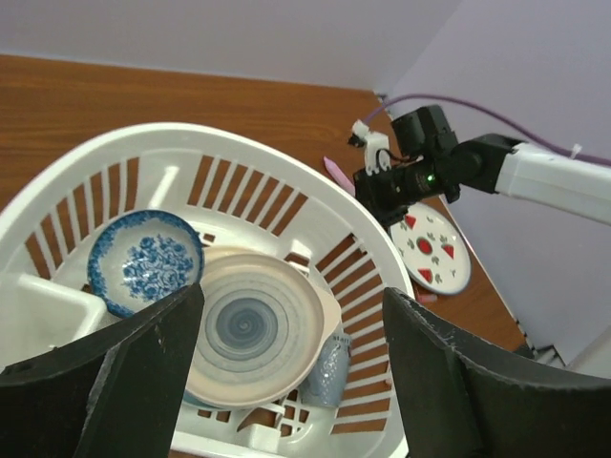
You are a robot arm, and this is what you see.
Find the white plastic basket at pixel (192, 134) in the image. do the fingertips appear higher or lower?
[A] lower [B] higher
A
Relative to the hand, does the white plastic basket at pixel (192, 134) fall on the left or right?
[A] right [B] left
B
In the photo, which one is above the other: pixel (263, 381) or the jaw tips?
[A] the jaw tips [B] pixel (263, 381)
A
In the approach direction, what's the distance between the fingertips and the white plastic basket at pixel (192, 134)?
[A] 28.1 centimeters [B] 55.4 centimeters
A
